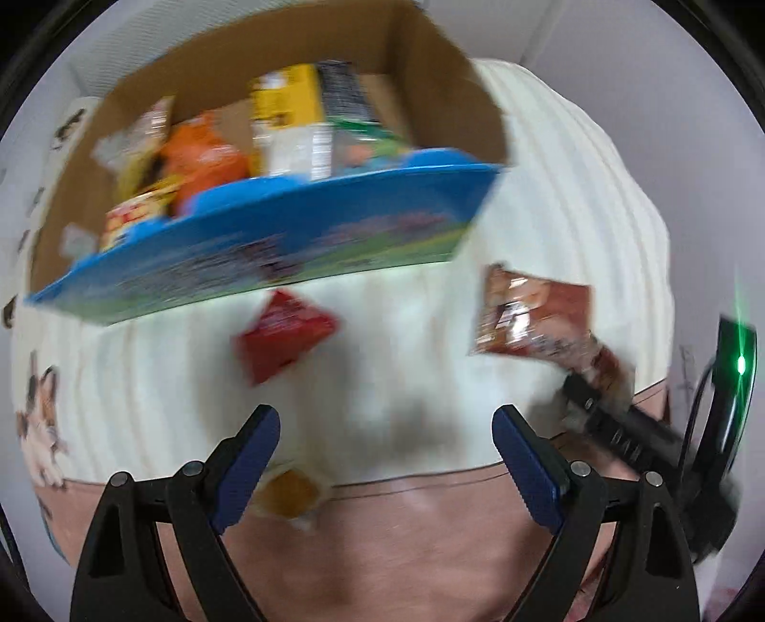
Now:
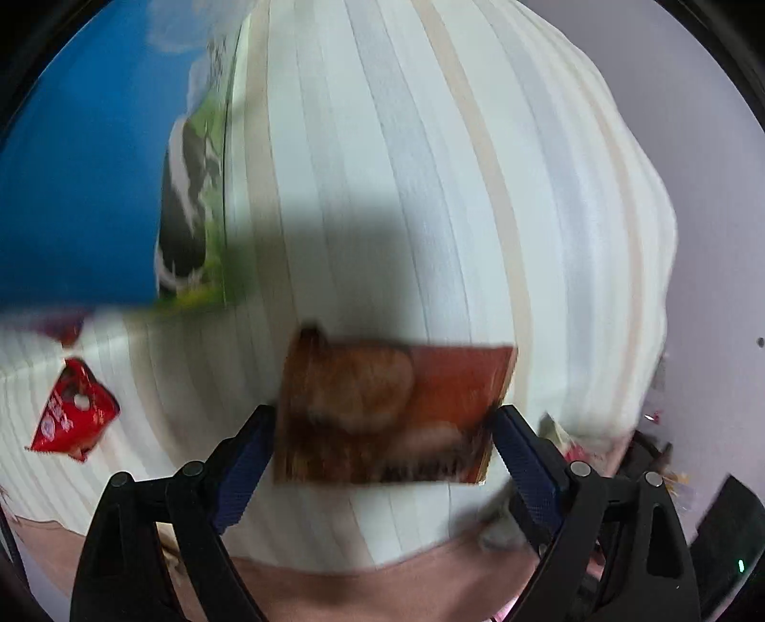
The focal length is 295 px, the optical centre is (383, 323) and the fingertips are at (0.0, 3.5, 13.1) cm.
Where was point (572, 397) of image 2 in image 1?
[619, 333]
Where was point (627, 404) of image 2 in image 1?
[658, 346]
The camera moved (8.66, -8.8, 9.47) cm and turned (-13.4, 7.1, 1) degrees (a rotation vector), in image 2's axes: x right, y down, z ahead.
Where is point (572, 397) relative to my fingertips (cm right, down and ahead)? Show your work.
Match in image 1: (619, 333)
Lens distortion: too large to triangulate
Depth ≈ 11.1 cm
Right of the camera ≈ 8.5 cm
Down from the camera ≈ 3.4 cm
From the fingertips = (right, down, depth) − fingertips = (8.5, 3.4, 11.1) − (0.0, 3.5, 13.1) = (8.5, -0.1, -2.0) cm
If I closed now, would that point be between the fingertips? no
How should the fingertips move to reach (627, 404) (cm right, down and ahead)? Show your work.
Match in image 1: (658, 346)
Lens distortion: too large to triangulate
Depth ≈ 11.9 cm
Right of the camera ≈ 13.7 cm
Down from the camera ≈ 4.6 cm
From the fingertips = (right, down, depth) − fingertips = (13.7, 4.6, 11.9) − (0.0, 3.5, 13.1) = (13.7, 1.1, -1.2) cm
If I closed now, would that point be between the fingertips? no
